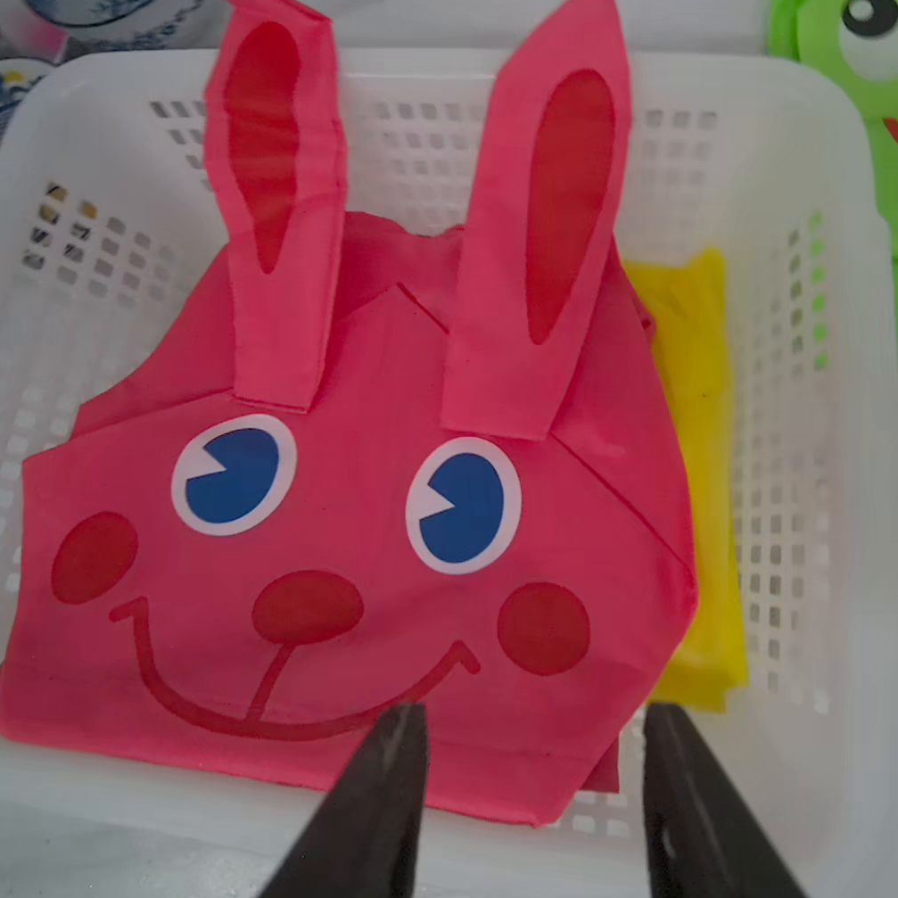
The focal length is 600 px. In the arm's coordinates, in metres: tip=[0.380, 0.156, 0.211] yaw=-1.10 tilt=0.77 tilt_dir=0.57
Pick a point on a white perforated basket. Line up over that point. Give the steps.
White perforated basket: at (94, 226)
Where the gripper would land: (575, 658)
Offset right in the image: about -0.221 m
Offset up in the image: about 0.173 m
Image right, in the arm's axes = (cos(yaw), sin(yaw)) = (cos(-1.10), sin(-1.10)) = (0.454, -0.891)
Image up, in the arm's axes = (-sin(yaw), cos(yaw)) = (0.891, 0.454)
Move = offset right * image right + offset up * image up = -0.221 * (0.454, -0.891) + 0.173 * (0.891, 0.454) = (0.054, 0.275) m
Goal = tip + move = (0.380, 0.156) + (0.054, 0.275) = (0.434, 0.431) m
Distance to move = sqrt(0.054^2 + 0.275^2) = 0.280 m
Lined up before the move (within 0.02 m)? 0.280 >= 0.02, so no
